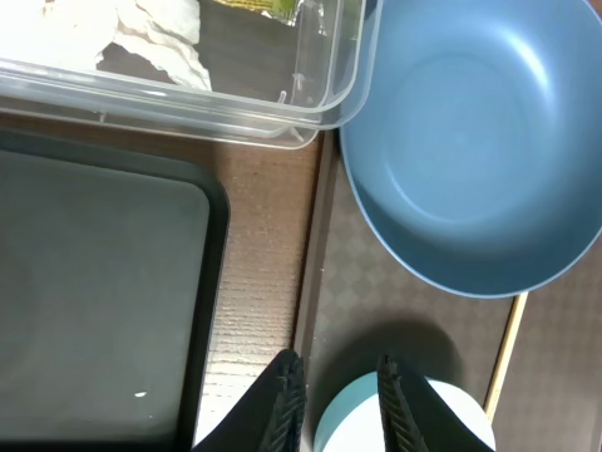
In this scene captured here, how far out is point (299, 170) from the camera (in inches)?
10.16

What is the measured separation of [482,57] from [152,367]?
294mm

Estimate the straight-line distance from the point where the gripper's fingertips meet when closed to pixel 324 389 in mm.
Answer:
192

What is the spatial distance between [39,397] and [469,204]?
290mm

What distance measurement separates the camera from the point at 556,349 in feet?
1.016

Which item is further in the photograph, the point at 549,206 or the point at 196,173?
the point at 549,206

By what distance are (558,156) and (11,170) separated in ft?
1.116

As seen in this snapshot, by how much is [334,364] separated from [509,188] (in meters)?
0.177

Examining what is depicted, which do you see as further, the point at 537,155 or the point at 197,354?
the point at 537,155

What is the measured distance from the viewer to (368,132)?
0.257 meters

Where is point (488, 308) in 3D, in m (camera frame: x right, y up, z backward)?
(0.141, -0.062, -0.293)

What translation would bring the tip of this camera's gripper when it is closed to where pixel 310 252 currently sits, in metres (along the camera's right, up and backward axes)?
(-0.001, 0.017, -0.166)

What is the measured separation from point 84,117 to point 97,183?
1.41 inches

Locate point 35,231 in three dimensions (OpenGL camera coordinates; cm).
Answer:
(-14.0, -0.3, -22.8)

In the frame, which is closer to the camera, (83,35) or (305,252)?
(83,35)

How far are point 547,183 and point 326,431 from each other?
227 millimetres

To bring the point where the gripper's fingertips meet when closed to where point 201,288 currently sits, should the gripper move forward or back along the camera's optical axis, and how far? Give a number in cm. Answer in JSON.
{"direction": "forward", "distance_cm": 15.4}

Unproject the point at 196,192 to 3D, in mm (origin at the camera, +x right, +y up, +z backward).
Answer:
(-60, 19, -244)

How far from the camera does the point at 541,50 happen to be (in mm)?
265

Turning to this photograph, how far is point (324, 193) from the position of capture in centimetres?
26.0

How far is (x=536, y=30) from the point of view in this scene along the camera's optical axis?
25.8 cm

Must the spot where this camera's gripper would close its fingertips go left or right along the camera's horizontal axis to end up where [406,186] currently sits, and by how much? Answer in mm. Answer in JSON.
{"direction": "right", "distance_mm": 64}

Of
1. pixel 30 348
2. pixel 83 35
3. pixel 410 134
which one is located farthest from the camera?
pixel 410 134

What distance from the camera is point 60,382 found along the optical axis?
23.7 centimetres

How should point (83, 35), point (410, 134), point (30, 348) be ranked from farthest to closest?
point (410, 134) > point (30, 348) > point (83, 35)

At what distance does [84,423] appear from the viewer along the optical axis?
242 mm

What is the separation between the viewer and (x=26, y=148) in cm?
22.0
